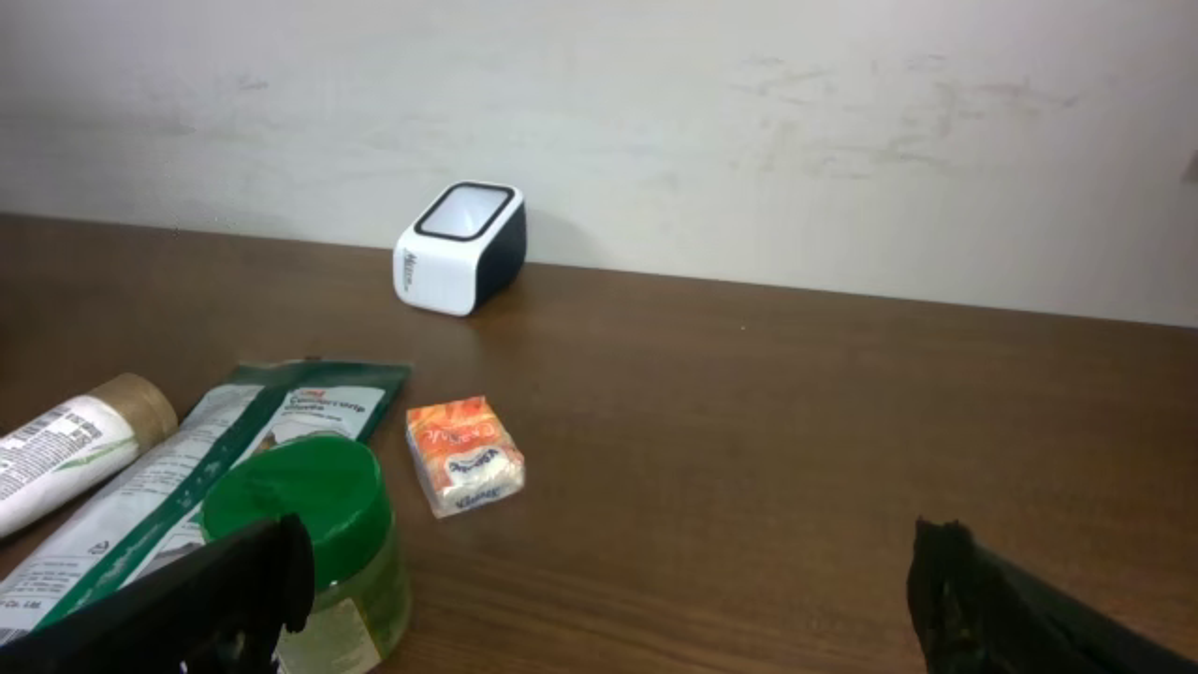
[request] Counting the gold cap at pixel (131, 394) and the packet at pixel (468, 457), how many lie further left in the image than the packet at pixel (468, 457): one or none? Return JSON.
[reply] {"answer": "one"}
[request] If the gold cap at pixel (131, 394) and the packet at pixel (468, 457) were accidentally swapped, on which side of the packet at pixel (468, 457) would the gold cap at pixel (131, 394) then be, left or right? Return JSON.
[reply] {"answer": "right"}
